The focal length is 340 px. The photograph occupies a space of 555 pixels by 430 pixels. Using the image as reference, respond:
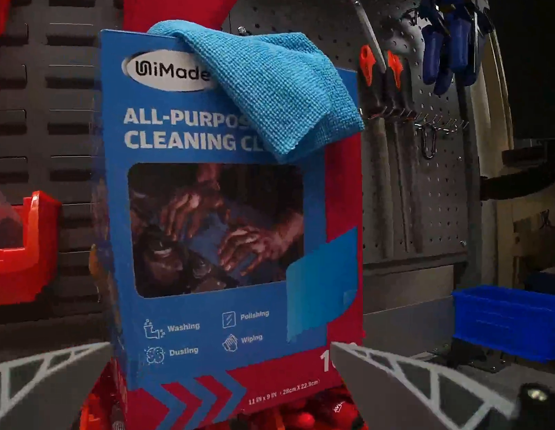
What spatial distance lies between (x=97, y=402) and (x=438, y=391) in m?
0.268

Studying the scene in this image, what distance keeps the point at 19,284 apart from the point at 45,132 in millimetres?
207

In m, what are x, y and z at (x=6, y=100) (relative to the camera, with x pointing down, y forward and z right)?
(-0.127, 0.294, -0.275)

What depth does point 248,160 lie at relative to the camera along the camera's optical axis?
20.6 cm

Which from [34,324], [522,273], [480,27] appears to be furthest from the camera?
[522,273]

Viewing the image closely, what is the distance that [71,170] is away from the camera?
1.058 ft

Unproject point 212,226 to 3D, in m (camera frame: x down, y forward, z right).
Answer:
(0.006, 0.192, -0.036)

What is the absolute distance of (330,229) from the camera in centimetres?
24.1

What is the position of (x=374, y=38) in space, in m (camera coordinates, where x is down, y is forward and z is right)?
(-0.220, 0.428, 0.123)

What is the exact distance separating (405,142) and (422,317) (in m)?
0.268

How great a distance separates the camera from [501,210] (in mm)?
874

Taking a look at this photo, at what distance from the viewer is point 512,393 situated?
0.501 metres

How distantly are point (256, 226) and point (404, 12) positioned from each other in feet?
1.914

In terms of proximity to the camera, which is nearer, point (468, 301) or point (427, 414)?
point (427, 414)

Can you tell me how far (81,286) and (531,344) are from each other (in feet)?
1.953

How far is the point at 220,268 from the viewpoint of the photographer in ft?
0.637

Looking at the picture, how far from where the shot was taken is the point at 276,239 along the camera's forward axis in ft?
0.707

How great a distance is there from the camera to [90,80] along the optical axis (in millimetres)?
339

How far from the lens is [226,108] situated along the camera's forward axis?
0.199 meters

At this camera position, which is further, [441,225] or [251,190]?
[441,225]

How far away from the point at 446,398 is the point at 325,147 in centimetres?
18.7

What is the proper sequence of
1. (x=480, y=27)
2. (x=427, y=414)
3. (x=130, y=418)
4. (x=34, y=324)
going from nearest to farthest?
1. (x=427, y=414)
2. (x=130, y=418)
3. (x=34, y=324)
4. (x=480, y=27)
